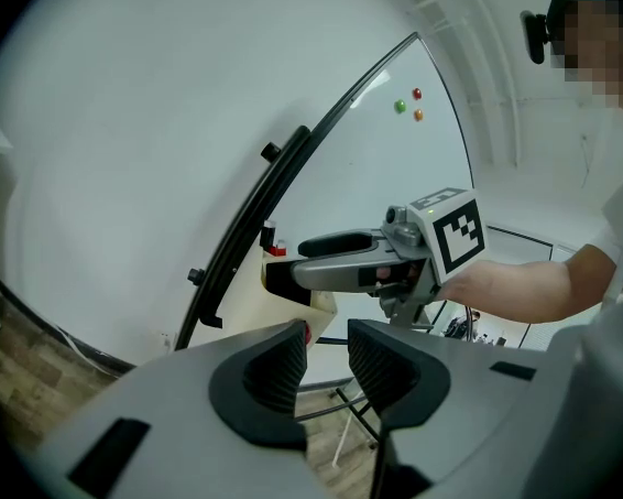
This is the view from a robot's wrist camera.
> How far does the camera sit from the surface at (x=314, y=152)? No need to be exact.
23 centimeters
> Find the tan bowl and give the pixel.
The camera can't see the tan bowl from here.
